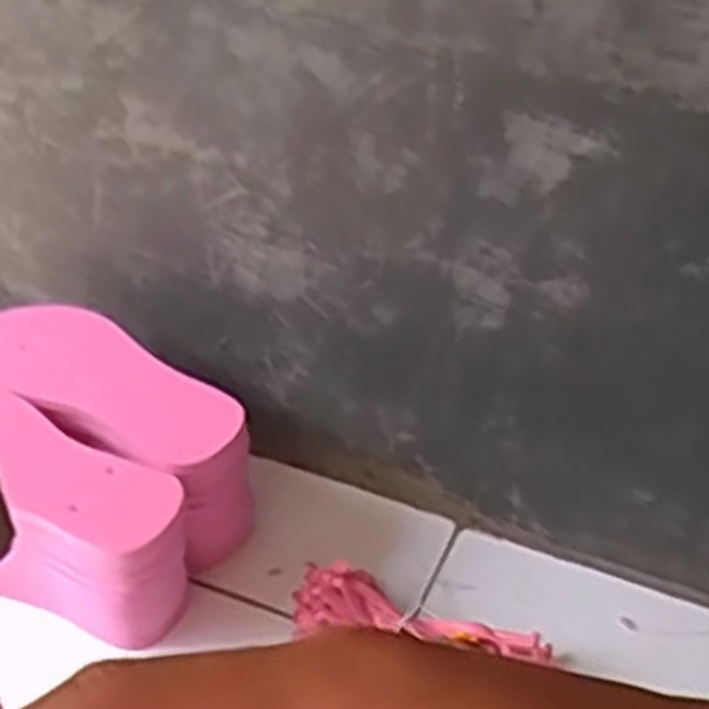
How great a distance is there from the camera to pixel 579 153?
26.03 inches

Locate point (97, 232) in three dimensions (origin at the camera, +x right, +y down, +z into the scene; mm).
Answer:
(-199, -94, 912)

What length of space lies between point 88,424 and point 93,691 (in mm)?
676

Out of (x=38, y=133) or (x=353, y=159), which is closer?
(x=353, y=159)

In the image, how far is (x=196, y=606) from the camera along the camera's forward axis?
89.1 centimetres

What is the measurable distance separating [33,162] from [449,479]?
40.1 cm

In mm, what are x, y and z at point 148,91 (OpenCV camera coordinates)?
(-136, -175, 787)

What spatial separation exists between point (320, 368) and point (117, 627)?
25.0 centimetres

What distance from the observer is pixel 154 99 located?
788 millimetres

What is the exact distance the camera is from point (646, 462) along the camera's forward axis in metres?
0.79

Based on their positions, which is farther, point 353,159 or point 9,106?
point 9,106

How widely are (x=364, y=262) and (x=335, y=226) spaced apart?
0.03 meters

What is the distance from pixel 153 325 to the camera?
0.96 metres

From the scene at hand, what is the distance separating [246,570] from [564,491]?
266 mm

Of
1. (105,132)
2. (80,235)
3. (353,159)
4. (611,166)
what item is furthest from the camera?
(80,235)

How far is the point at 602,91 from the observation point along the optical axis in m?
0.63

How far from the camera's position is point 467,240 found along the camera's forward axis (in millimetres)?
743

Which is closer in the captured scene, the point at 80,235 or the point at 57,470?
the point at 57,470

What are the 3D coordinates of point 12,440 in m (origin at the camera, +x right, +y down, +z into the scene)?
(-0.244, 0.063, 0.829)

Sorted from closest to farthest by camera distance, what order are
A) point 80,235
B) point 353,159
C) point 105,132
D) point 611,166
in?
point 611,166, point 353,159, point 105,132, point 80,235

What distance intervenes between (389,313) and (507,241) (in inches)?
4.92

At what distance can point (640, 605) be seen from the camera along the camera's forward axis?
85.3 cm

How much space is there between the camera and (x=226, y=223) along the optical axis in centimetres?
83.4
